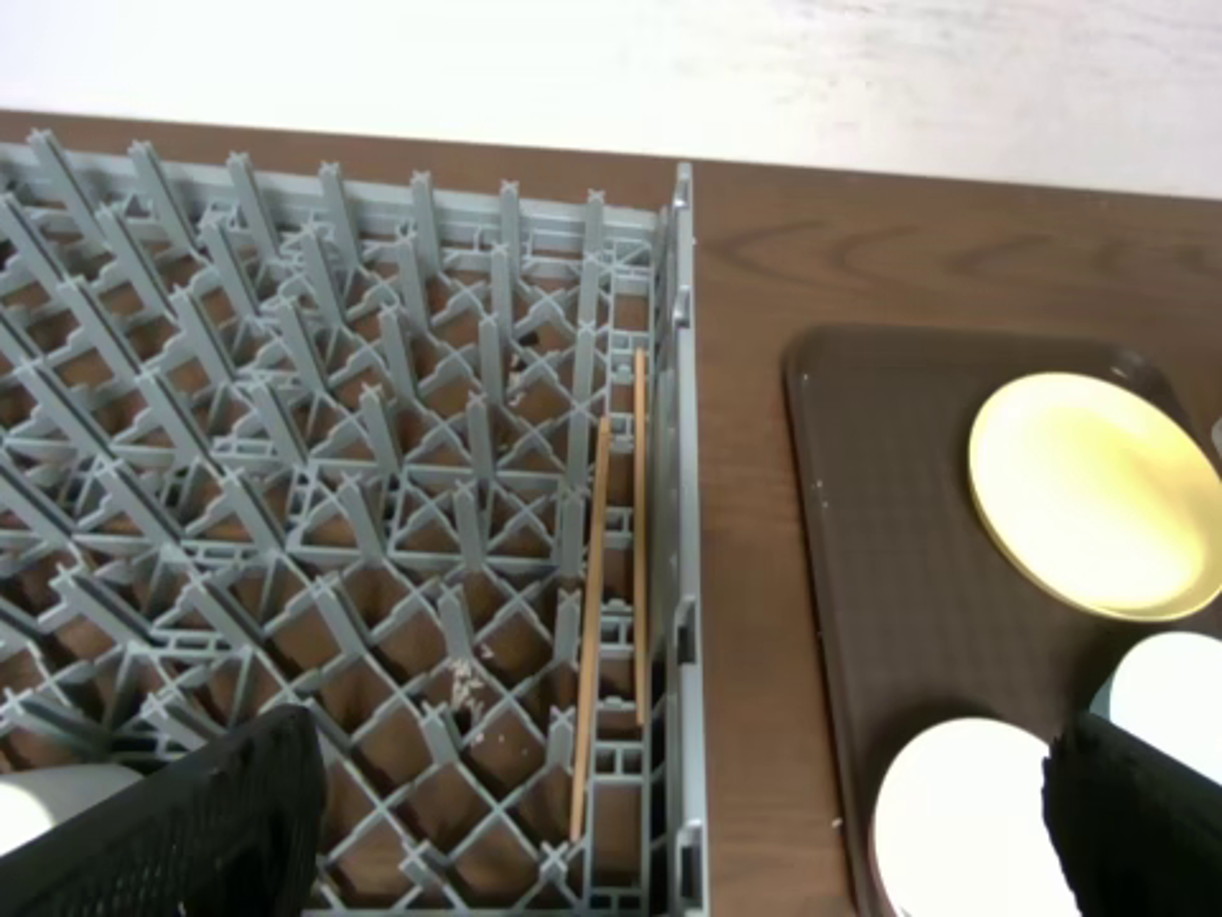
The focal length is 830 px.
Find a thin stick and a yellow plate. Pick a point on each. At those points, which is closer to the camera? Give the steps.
Thin stick: pixel (599, 469), depth ≈ 49.4 cm
Yellow plate: pixel (1103, 508), depth ≈ 55.3 cm
Comparison: 49.4 < 55.3
Answer: thin stick
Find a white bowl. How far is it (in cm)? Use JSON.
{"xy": [963, 854], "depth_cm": 42.3}
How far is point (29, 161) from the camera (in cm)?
49.9
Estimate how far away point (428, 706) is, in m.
0.421
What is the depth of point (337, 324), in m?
0.518
